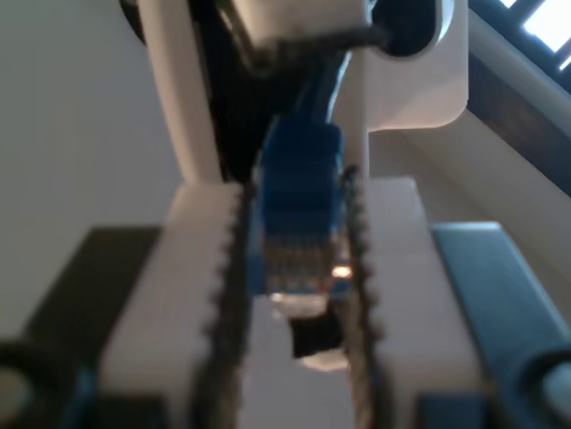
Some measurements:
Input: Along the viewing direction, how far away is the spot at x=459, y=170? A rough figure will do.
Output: approx. 2.4 m
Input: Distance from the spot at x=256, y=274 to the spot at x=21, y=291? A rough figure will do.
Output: approx. 1.5 m
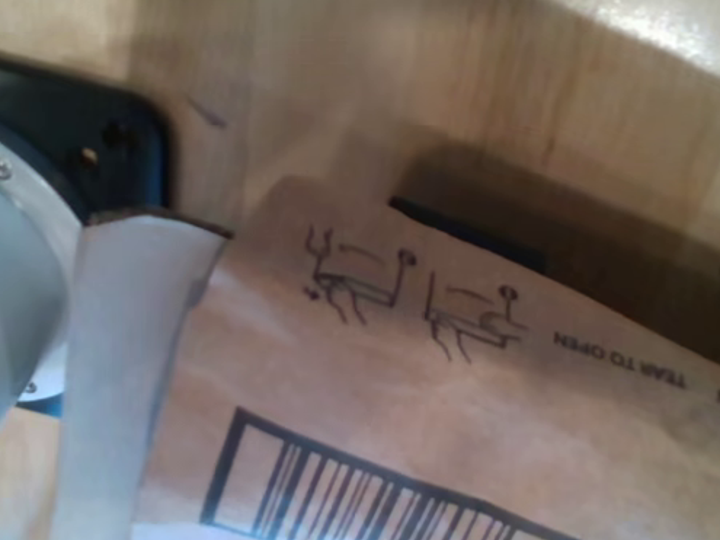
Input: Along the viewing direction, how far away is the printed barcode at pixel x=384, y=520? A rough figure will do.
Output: approx. 0.2 m
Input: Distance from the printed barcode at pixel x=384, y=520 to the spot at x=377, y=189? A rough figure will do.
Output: approx. 0.1 m
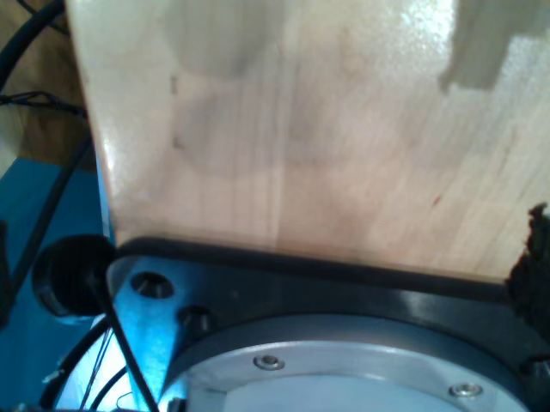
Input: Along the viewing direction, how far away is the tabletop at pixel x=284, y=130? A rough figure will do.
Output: approx. 0.1 m
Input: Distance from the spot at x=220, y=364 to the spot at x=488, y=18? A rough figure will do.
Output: approx. 0.1 m
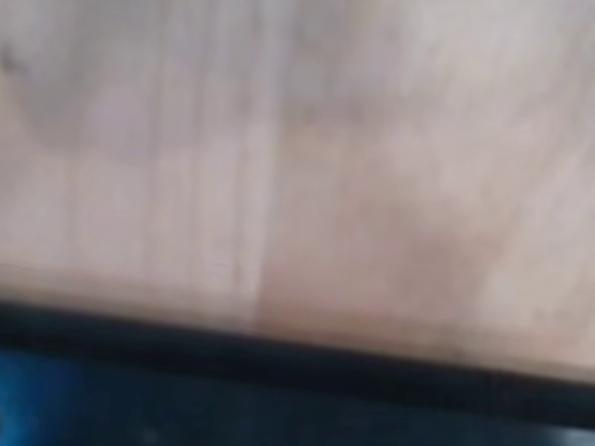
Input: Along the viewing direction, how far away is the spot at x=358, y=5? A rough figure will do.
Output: approx. 0.1 m
